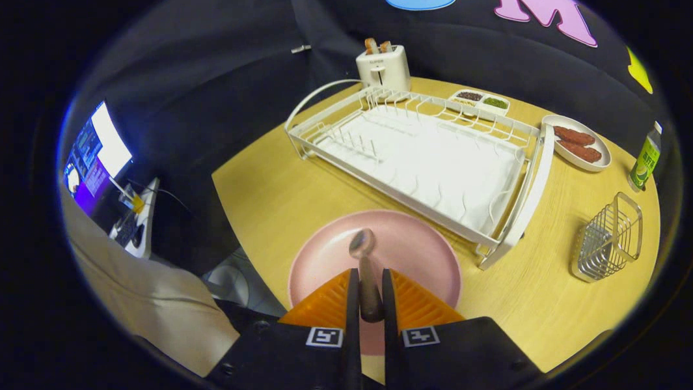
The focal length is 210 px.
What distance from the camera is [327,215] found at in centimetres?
32.2

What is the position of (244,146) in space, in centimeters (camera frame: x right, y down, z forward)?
(-46.7, -24.3, 87.1)

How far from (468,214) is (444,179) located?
7.6 centimetres

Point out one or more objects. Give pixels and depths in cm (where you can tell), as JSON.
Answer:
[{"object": "white toaster", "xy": [383, 66], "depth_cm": 41.0}, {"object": "sleeve", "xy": [146, 297]}, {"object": "green bottle", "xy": [645, 158]}, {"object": "lit screen", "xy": [97, 153]}, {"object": "small two-part dish", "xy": [482, 101], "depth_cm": 40.9}, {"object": "metal spoon", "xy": [363, 264]}]

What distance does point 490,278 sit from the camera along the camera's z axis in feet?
0.611

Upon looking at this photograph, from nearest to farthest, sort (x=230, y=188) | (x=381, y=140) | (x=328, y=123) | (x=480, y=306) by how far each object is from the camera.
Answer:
1. (x=480, y=306)
2. (x=381, y=140)
3. (x=230, y=188)
4. (x=328, y=123)

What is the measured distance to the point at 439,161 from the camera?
32.1cm

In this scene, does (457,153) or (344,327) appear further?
(457,153)

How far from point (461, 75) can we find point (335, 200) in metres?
0.639

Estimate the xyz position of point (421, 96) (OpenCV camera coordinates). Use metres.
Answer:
(0.141, -0.219, 0.353)

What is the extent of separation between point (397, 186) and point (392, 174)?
0.032 metres

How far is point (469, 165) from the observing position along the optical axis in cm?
29.6

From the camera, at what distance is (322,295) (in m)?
0.110

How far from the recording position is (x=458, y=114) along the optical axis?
0.403m

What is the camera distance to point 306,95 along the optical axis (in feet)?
2.927

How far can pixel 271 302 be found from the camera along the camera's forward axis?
2.974ft

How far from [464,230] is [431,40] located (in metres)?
0.714

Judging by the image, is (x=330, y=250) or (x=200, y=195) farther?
(x=200, y=195)
